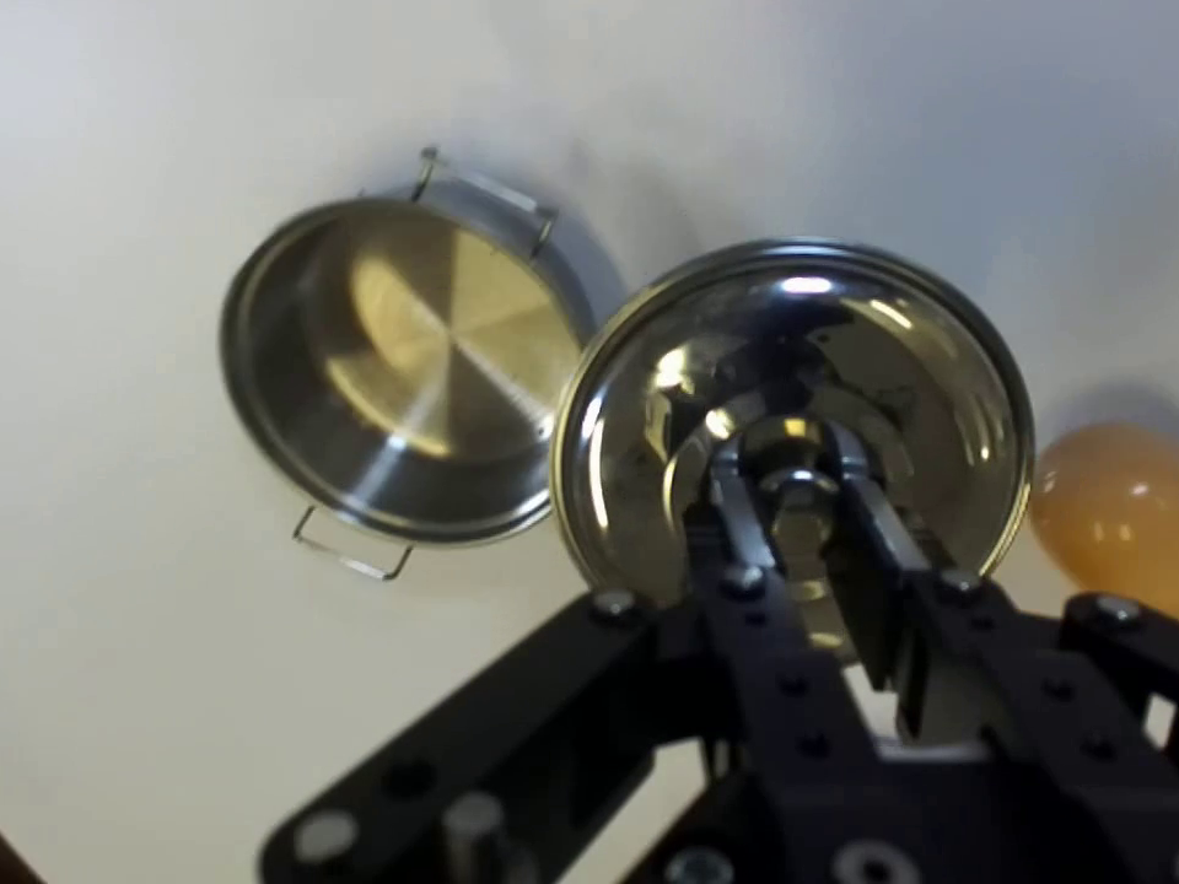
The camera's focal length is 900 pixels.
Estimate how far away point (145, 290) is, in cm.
27.6
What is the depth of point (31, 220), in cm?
27.1
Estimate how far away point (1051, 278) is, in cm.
22.3
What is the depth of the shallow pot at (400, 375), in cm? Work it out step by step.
Physical span ≈ 10.2 cm
Edge pixels: (344, 518), (467, 176)
Span in pixels = √((467 − 344)² + (518 − 176)²) = 363 px
Distance = focal length × physical span ÷ span in pixels = 900 × 10.2 ÷ 363 = 25.3 cm
